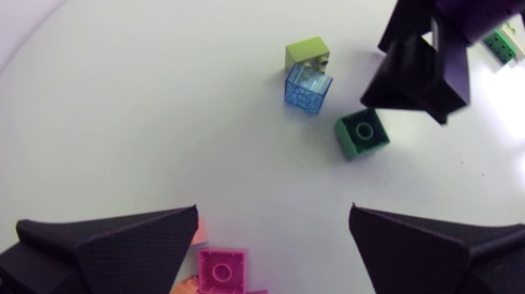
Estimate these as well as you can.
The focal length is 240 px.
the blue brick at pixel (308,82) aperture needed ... 29 mm
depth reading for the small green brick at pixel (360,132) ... 176 mm
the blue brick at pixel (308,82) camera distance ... 171 mm
